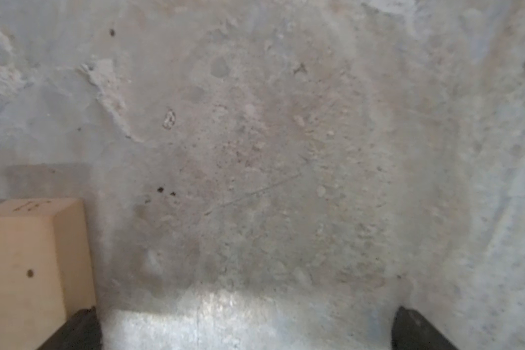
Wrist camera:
Operator: From the camera's perspective on the wrist, up or down to point at the tan block at pixel 31,241?
Robot: I'd say up.
Operator: How far into the scene is the tan block at pixel 31,241, counting from the camera? A rough figure will do.
Robot: It's 9 centimetres away.
Operator: Tell me the sideways offset of the tan block at pixel 31,241 relative to the end effector. A rough figure will do.
Robot: 6 centimetres left to line up with the tan block at pixel 31,241.
